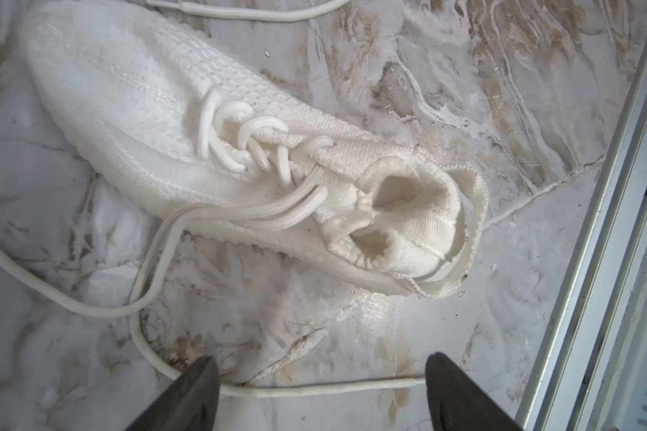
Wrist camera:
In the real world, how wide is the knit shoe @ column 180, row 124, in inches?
Around 3.3 in.
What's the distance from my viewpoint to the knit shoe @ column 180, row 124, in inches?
Around 5.0 in.
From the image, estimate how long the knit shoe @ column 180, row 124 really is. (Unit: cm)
Around 22.1 cm.
